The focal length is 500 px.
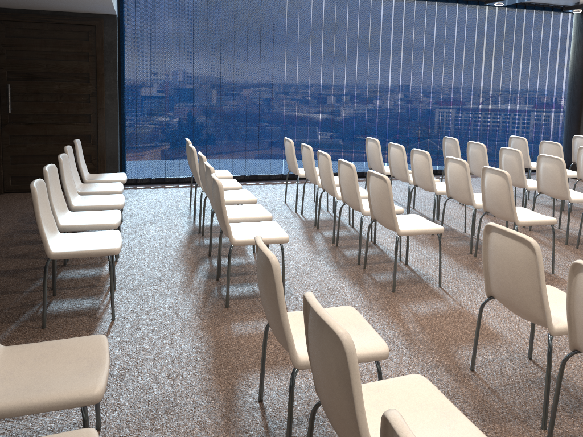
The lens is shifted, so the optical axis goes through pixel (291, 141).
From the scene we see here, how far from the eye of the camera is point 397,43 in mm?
8391

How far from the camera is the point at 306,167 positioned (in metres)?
5.68

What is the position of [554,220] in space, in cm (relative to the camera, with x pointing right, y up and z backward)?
(227, -68, -430)

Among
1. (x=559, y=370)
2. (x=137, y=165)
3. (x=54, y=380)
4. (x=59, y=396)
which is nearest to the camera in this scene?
(x=59, y=396)

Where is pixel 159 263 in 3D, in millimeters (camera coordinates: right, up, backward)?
(-1148, -1055, -4326)

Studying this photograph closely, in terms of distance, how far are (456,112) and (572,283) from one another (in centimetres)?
710

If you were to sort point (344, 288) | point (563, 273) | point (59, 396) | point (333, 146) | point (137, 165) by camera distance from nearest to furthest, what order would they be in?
1. point (59, 396)
2. point (344, 288)
3. point (563, 273)
4. point (137, 165)
5. point (333, 146)

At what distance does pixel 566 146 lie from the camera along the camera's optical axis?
30.1 ft

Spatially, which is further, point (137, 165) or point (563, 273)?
point (137, 165)

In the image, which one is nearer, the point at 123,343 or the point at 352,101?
the point at 123,343

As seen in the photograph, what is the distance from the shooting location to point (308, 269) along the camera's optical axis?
4.26 m

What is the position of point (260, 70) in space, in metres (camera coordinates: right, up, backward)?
(-0.48, 1.10, -7.76)

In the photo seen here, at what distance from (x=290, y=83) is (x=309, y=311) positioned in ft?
21.0

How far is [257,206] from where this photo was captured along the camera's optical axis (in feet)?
14.7

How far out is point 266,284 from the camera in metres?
2.05

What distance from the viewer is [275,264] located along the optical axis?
1975 millimetres

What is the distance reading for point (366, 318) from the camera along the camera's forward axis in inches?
134

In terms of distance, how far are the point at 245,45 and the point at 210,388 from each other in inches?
228

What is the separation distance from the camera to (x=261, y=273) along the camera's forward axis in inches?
82.3

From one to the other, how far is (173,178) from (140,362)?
4.91 metres

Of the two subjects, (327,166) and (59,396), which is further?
(327,166)

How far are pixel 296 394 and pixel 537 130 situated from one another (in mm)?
8448

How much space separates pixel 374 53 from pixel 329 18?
972 millimetres
